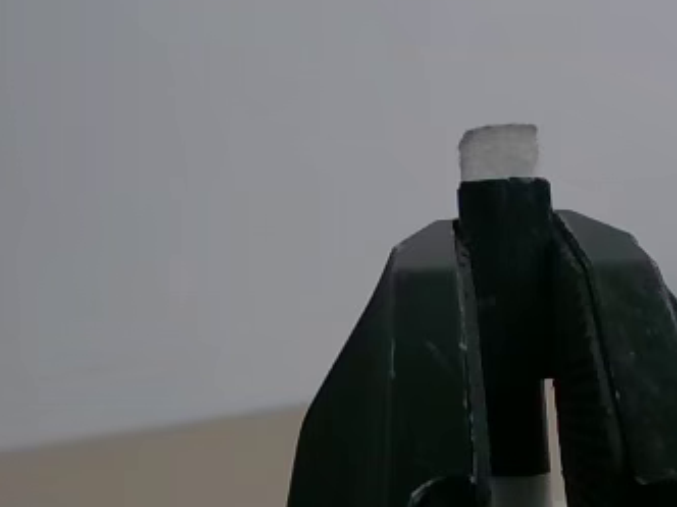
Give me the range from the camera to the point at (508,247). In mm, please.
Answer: The point at (508,247) sits about 90 millimetres away.
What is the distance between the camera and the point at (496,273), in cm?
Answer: 9.0 centimetres.
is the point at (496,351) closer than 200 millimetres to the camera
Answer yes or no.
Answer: yes
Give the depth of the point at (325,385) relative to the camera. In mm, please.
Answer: 73 millimetres or so.
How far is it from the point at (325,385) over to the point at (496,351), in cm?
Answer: Best guess: 2.6 centimetres.
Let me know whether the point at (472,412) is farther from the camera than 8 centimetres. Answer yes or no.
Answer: no
